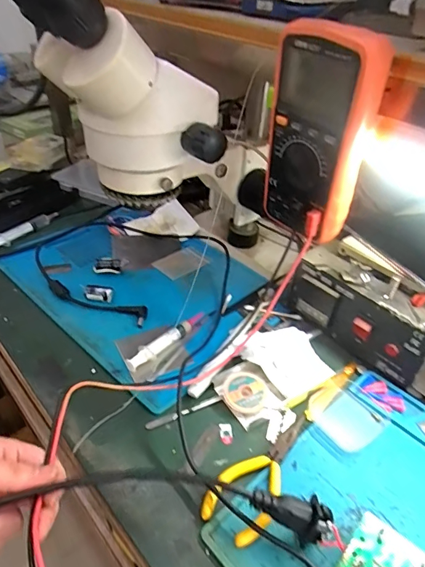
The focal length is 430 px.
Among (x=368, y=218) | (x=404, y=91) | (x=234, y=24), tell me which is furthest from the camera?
(x=368, y=218)

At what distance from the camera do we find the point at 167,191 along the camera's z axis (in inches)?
17.29

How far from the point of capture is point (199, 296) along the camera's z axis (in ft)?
1.838

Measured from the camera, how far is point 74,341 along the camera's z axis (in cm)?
47.9

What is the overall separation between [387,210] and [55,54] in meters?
0.415

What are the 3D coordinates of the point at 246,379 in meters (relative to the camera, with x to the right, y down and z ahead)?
(0.035, 0.097, 0.432)

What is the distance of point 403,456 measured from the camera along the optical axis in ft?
1.254

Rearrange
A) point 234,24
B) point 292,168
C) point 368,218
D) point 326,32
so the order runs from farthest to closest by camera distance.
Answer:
point 368,218, point 234,24, point 292,168, point 326,32

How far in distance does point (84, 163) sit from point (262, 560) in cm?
71.9

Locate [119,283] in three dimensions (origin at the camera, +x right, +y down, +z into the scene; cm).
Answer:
(-12.1, 0.0, 55.5)

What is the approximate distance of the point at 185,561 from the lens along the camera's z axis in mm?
309

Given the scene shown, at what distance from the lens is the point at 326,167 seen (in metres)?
0.369

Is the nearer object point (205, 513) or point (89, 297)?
point (205, 513)

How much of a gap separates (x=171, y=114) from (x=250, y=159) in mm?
152

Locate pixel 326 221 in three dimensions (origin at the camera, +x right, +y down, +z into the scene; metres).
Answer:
(0.106, -0.057, 0.395)

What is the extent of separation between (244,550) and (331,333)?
246 mm

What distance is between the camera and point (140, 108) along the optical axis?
1.152ft

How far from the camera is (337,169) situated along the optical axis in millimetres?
361

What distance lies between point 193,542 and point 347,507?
12.8cm

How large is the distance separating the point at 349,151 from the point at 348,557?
1.002 ft

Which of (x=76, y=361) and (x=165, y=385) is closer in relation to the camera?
(x=165, y=385)

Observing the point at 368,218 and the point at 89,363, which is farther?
the point at 368,218

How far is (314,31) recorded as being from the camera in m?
0.327
